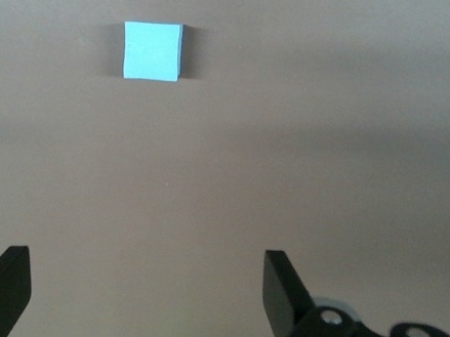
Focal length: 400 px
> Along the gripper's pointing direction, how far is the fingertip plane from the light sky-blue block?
27.0 cm
